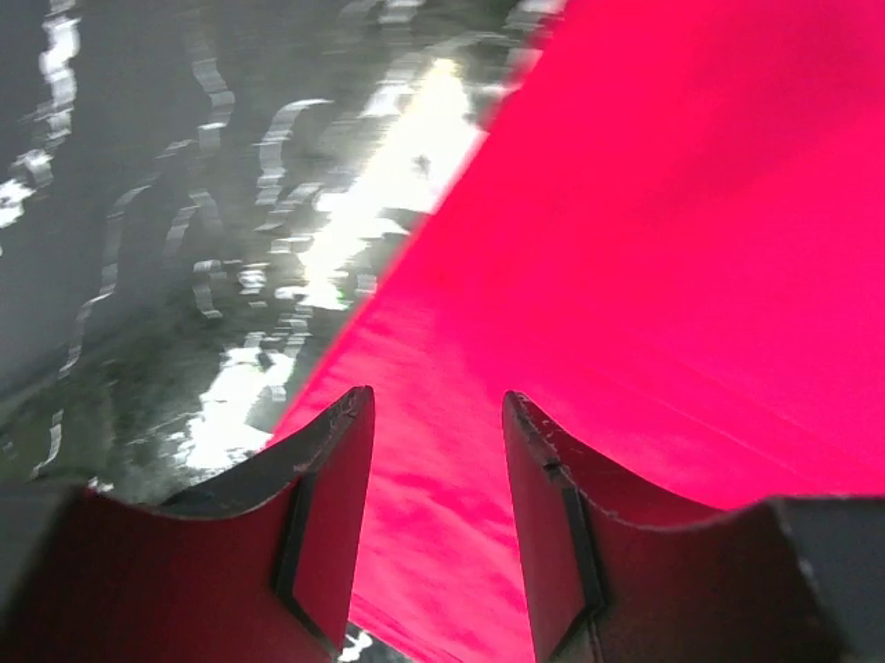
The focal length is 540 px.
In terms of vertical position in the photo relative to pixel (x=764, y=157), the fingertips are further down.
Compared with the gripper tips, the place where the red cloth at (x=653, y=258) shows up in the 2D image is higher.
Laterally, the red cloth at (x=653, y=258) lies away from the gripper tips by 6.4 centimeters right.
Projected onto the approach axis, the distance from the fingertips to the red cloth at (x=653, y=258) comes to 4.1 centimeters.
